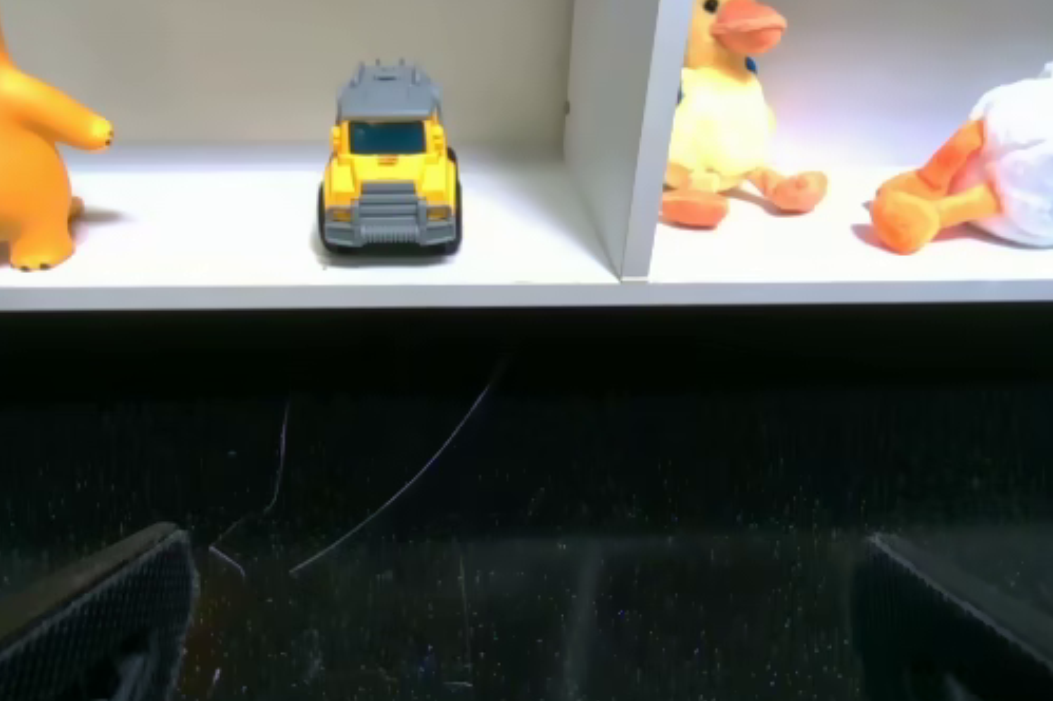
Counting the yellow truck and the yellow plush duck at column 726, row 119, how many lie further right in the image than the yellow plush duck: one or none? none
To turn away from the yellow plush duck, should the wrist camera pan right or left? left
